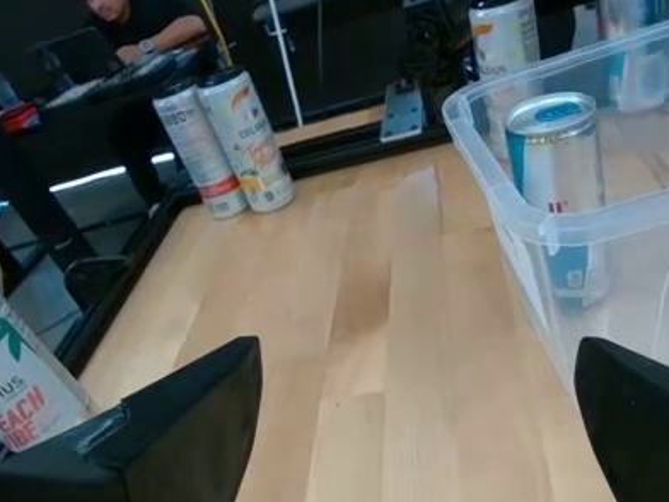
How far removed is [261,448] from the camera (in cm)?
36.7

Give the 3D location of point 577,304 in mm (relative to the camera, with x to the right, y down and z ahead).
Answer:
(109, 24, 241)

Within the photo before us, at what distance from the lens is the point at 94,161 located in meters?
3.50

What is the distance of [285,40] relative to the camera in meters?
0.97

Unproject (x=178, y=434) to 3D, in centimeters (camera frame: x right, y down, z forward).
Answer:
(-2.0, 2.4, 7.1)

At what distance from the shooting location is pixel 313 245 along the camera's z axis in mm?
555

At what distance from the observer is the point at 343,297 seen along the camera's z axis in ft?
1.54

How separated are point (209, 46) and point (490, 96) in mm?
2098

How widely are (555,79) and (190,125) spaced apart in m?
0.38

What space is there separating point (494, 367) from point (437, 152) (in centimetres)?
33.5

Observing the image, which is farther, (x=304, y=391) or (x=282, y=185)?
(x=282, y=185)

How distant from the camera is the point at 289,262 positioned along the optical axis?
545mm

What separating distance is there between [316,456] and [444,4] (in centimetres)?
45.0

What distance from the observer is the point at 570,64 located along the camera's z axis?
0.37m

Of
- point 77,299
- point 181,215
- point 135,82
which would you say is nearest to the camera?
point 77,299

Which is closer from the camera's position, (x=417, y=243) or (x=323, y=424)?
(x=323, y=424)

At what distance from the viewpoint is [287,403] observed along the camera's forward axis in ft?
1.28

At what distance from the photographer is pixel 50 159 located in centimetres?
351.7

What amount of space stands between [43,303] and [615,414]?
9.402 ft

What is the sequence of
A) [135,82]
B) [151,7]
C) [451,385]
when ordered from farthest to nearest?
[151,7] → [135,82] → [451,385]

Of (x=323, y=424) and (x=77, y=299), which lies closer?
(x=323, y=424)

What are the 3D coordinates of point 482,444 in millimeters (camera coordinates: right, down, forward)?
(86, 113, 315)

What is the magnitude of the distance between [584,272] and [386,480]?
0.557 ft
